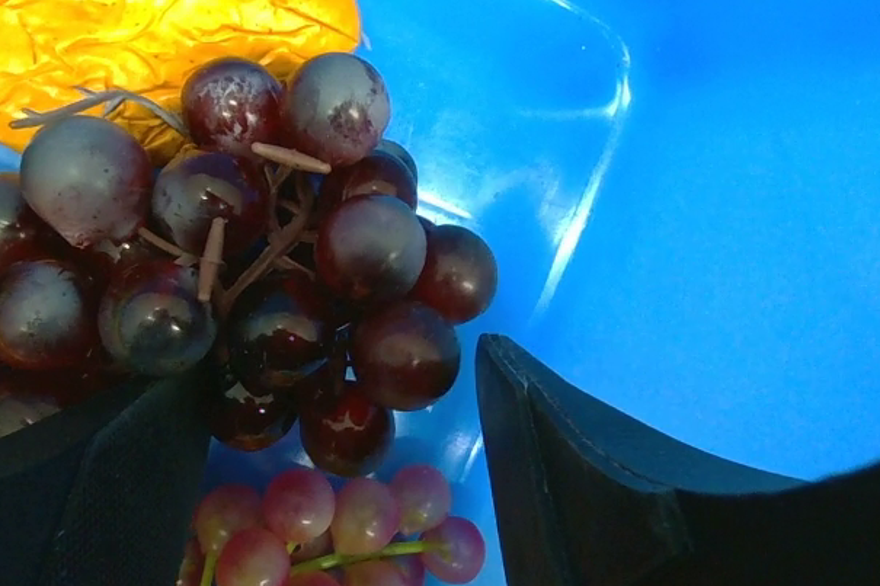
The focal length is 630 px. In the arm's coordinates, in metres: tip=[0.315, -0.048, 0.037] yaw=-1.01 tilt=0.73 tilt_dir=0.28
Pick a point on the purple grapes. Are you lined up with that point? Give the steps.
Purple grapes: at (192, 262)
Spot straight below the gripper: (347, 347)
Offset right in the picture ≈ -0.033 m
Offset up in the picture ≈ 0.027 m
Picture right, in the arm's axes = (cos(yaw), sin(yaw)) = (cos(-1.01), sin(-1.01)) = (0.532, -0.847)
Picture up, in the arm's axes = (-sin(yaw), cos(yaw)) = (0.847, 0.532)
Move = offset right * picture right + offset up * picture up = -0.033 * (0.532, -0.847) + 0.027 * (0.847, 0.532) = (0.005, 0.042) m
New position = tip + move = (0.315, -0.048) + (0.005, 0.042) = (0.320, -0.006) m
Length of the move = sqrt(0.005^2 + 0.042^2) = 0.042 m
Lined up (within 0.02 m)? 0.042 >= 0.02, so no
